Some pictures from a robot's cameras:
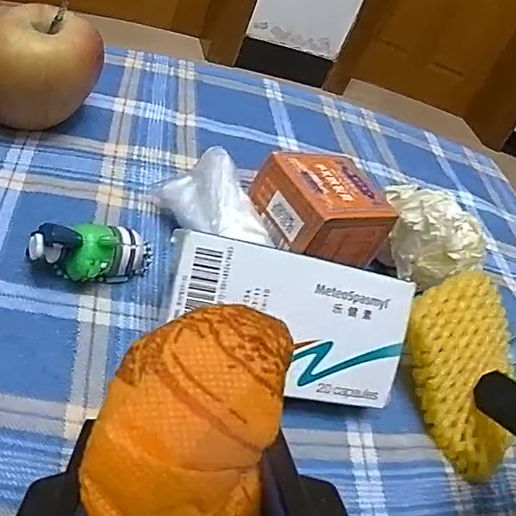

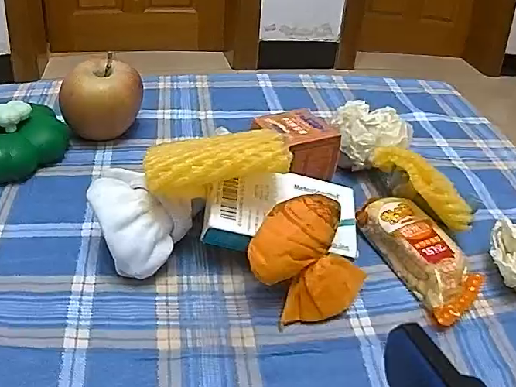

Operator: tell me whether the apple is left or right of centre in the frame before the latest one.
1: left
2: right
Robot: 1: left
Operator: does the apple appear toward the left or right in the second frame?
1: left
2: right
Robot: 1: left
